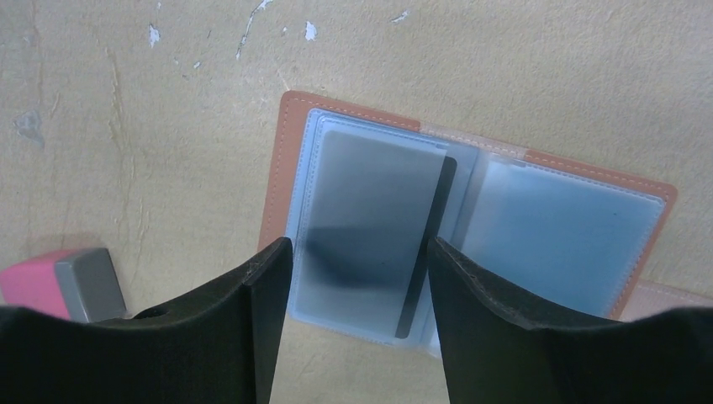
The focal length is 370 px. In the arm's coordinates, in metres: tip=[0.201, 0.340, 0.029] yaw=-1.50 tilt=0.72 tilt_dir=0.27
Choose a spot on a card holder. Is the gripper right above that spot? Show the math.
Card holder: at (392, 183)
Going straight down, the gripper lands at: (365, 235)
Error right in the image: about 0.011 m
Error up in the image: about 0.024 m
Image right, in the arm's axes = (cos(yaw), sin(yaw)) = (cos(-1.50), sin(-1.50)) = (0.071, -0.997)
Image up, in the arm's axes = (-sin(yaw), cos(yaw)) = (0.997, 0.071)
Move = error right * image right + error up * image up = 0.011 * (0.071, -0.997) + 0.024 * (0.997, 0.071) = (0.025, -0.009) m
Target = tip + move = (0.201, 0.340) + (0.025, -0.009) = (0.226, 0.331) m
Distance to move = sqrt(0.025^2 + (-0.009)^2) = 0.027 m
Lined up (within 0.02 m)? 0.027 >= 0.02, so no
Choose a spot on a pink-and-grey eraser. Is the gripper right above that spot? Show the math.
Pink-and-grey eraser: at (63, 284)
Going straight down, the gripper lands at: (365, 235)
Error right in the image: about -0.146 m
Error up in the image: about -0.026 m
Image right, in the arm's axes = (cos(yaw), sin(yaw)) = (cos(-1.50), sin(-1.50)) = (0.071, -0.997)
Image up, in the arm's axes = (-sin(yaw), cos(yaw)) = (0.997, 0.071)
Move = error right * image right + error up * image up = -0.146 * (0.071, -0.997) + (-0.026) * (0.997, 0.071) = (-0.036, 0.144) m
Target = tip + move = (0.201, 0.340) + (-0.036, 0.144) = (0.165, 0.484) m
Distance to move = sqrt((-0.036)^2 + 0.144^2) = 0.148 m
Lined up (within 0.02 m)? 0.148 >= 0.02, so no
